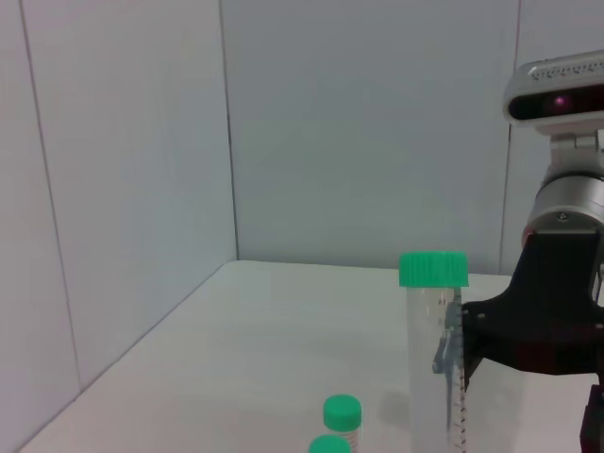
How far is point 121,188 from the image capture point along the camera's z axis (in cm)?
59.1

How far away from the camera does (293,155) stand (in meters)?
0.835

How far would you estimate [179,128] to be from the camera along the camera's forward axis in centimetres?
70.1

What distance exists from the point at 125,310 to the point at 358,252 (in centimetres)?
37.2

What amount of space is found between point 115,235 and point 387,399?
0.311m

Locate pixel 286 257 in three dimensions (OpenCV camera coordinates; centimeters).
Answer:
(-1.4, 4.4, 89.5)

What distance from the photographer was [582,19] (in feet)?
2.249

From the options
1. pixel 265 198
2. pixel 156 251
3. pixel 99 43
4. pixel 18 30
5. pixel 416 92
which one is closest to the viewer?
pixel 18 30

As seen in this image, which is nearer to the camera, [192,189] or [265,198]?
[192,189]

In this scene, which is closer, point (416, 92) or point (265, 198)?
point (416, 92)

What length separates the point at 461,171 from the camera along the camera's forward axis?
0.780 m

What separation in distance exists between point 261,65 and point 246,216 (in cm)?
22.7

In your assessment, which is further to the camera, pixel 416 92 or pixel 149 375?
pixel 416 92

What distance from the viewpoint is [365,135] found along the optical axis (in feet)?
2.616

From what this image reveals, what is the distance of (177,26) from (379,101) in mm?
277

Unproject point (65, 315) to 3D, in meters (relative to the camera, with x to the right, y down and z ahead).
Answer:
(-0.207, 0.078, 0.522)

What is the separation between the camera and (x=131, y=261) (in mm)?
619

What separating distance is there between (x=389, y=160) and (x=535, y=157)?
18.7cm

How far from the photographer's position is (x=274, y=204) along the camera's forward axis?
86.9 cm

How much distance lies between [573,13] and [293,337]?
1.649 ft

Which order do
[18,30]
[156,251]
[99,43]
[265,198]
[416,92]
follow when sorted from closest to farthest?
[18,30] → [99,43] → [156,251] → [416,92] → [265,198]

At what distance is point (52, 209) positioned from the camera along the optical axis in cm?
49.5

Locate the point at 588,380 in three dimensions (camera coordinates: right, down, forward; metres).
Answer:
(0.275, 0.143, 0.547)
